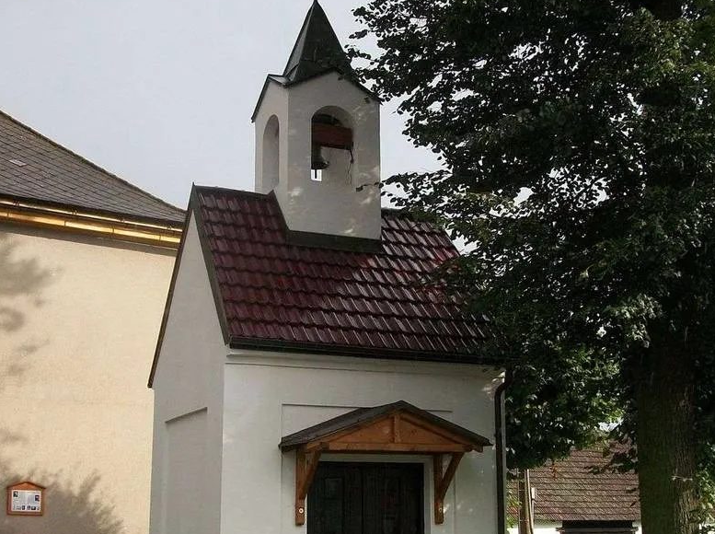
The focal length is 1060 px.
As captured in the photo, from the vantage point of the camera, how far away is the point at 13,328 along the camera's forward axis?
65.2 feet

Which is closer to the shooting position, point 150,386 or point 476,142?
point 476,142

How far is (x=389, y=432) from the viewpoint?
1196 centimetres

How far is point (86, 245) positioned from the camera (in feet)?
68.6

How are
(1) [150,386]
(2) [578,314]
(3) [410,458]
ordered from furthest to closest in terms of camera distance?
(1) [150,386] > (3) [410,458] > (2) [578,314]

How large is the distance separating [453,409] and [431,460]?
0.72 meters

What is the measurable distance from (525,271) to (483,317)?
237cm

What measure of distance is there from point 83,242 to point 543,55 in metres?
11.5

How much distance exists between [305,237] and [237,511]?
13.0 feet

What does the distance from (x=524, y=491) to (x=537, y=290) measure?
15475mm

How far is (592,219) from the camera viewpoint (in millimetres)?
11650

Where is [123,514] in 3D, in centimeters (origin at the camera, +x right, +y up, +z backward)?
(-458, -484, -2047)

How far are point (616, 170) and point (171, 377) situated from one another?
6.58 metres

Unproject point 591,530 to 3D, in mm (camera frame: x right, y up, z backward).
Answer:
(6780, -7650, -30650)

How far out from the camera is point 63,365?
2030 cm

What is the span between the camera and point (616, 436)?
1274cm

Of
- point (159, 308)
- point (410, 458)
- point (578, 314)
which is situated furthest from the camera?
point (159, 308)

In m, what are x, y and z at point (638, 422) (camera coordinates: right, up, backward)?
(3.09, -1.71, -11.70)

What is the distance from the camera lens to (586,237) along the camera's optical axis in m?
11.7

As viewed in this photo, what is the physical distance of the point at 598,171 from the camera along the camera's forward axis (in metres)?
11.6

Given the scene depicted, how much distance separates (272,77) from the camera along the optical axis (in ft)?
48.9

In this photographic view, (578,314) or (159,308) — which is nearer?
(578,314)
